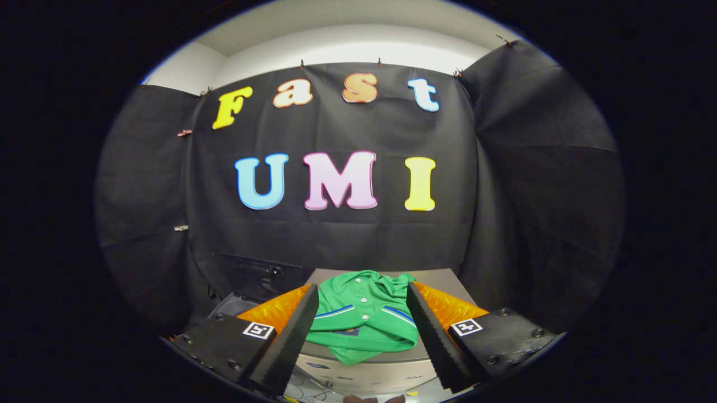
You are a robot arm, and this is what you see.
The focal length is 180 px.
Q: Please determine whether pixel (377, 244) is closer to the camera than pixel (516, 170). Write 1 for yes and 0 for no.
A: 0
Q: depth from camera for pixel (409, 168)
Answer in inches. Answer in a sentence.
A: By my estimate, pixel (409, 168) is 34.0 inches from the camera.
Q: If I'm looking through this camera, how far away is pixel (335, 345), in inches? Answer in a sentence.
A: Along the camera's viewing axis, pixel (335, 345) is 7.5 inches out.
Q: How far apart, point to point, are pixel (516, 170) and pixel (409, 168), in inches? Answer in a sentence.
A: The straight-line distance between pixel (516, 170) and pixel (409, 168) is 20.8 inches.
